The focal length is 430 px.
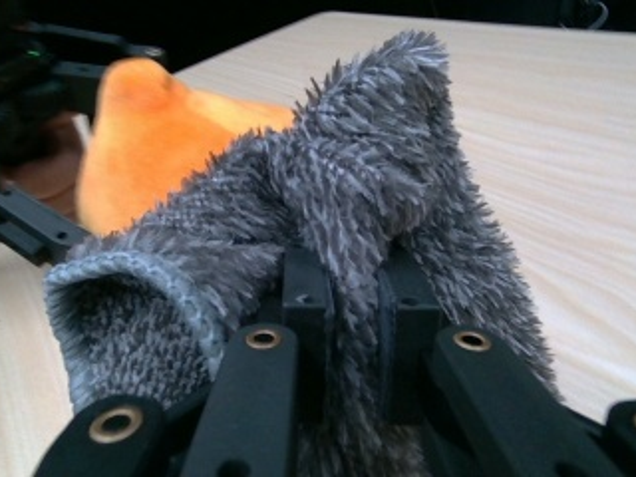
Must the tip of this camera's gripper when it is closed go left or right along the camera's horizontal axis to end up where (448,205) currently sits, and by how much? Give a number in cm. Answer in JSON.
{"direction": "right", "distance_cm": 2.5}

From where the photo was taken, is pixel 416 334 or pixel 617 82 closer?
pixel 416 334

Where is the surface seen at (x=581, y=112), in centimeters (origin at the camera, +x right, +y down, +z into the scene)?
(19.6, -9.4, 32.9)

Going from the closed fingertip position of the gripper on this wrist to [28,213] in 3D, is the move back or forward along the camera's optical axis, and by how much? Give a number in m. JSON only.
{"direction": "forward", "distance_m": 0.020}

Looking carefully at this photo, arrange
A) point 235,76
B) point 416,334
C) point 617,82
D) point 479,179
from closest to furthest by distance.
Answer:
point 416,334, point 479,179, point 617,82, point 235,76

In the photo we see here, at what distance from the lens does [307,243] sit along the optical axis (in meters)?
0.092

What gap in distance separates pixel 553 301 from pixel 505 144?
0.482 ft

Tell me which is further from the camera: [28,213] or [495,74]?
[495,74]

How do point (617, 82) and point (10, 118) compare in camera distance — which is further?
point (617, 82)

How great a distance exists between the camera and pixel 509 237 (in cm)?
24.1

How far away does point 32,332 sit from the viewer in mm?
240

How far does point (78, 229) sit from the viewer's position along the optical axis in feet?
0.455

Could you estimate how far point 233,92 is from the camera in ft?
1.594

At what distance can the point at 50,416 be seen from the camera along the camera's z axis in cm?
19.7

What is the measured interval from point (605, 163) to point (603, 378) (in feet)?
0.527

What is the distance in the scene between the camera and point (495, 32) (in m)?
0.493

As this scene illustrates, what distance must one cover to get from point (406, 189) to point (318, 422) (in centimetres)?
4.7

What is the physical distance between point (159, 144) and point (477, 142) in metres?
0.242

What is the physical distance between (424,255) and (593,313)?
0.144 metres

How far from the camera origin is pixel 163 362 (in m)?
0.088

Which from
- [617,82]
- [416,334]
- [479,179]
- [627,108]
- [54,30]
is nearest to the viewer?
[416,334]

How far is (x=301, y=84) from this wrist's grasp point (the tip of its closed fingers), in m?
0.396

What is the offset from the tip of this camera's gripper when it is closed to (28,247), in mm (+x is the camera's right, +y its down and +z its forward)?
(-97, -4, 22)

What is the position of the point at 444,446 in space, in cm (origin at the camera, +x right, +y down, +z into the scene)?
(1.9, 3.1, 6.5)

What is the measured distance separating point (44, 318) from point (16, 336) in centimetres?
1.7

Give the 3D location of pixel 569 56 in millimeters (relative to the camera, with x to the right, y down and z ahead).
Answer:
(235, -171, 413)

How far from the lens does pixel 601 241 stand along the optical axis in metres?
0.228
